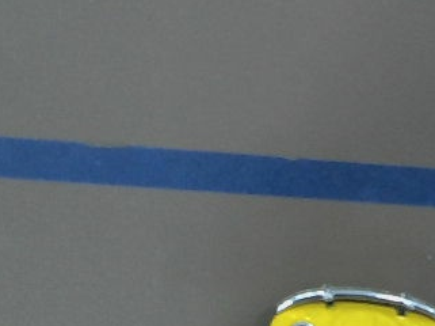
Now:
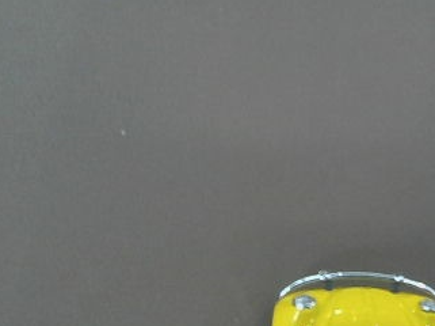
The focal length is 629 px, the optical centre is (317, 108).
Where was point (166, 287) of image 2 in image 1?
out of view
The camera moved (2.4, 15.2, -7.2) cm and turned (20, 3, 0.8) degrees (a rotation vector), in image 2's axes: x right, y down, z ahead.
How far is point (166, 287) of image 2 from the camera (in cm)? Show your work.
Same point in image 1: out of view, so can't triangulate
Estimated depth ~ 17.1 cm
